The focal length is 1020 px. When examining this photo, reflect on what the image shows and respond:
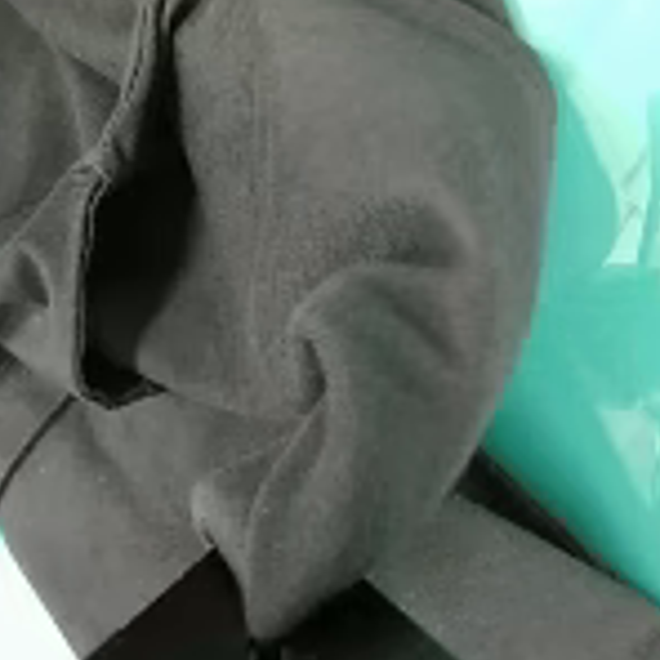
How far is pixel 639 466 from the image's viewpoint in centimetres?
26.9

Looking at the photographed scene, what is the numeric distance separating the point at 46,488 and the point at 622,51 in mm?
209

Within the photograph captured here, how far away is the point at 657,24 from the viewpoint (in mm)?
251

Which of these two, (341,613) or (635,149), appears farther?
(635,149)

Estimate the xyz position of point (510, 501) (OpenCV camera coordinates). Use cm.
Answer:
(4.8, 4.6, 27.9)

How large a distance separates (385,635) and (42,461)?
225 mm

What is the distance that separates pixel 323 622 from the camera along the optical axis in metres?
0.128

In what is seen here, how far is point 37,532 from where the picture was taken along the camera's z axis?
32.5 centimetres

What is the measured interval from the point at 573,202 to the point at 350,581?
153 mm

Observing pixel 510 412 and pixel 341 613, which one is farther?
pixel 510 412

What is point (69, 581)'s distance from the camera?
0.322m

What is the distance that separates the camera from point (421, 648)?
120mm

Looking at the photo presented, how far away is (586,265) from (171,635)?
17.4 centimetres

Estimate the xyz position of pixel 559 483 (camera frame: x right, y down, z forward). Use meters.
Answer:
(0.060, 0.041, 0.276)

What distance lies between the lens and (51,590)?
1.069ft

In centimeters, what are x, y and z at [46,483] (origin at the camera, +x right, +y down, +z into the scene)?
(-9.2, 5.0, 32.3)

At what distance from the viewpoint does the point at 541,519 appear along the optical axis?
277 mm

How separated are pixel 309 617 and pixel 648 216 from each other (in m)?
0.163

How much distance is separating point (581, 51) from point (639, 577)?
5.26 inches

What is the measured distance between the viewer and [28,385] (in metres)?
0.326

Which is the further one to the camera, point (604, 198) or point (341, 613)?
point (604, 198)
